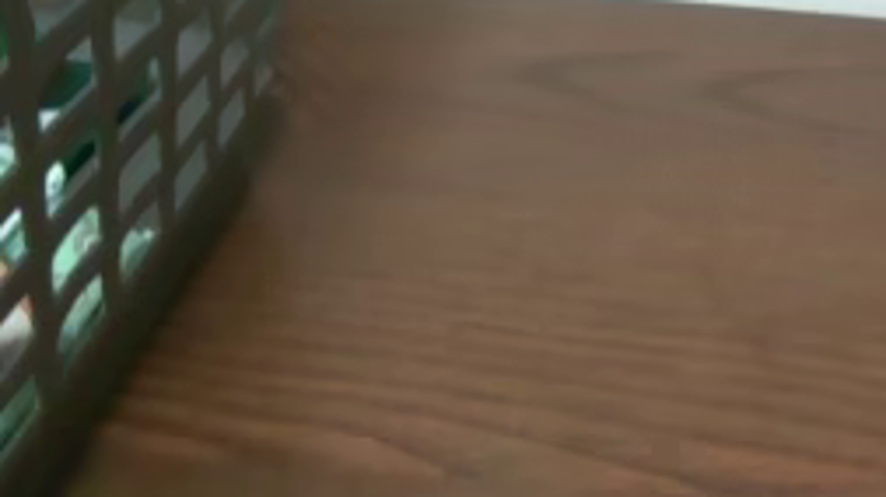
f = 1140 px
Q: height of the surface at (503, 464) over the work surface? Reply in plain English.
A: Its height is 0.0 centimeters.
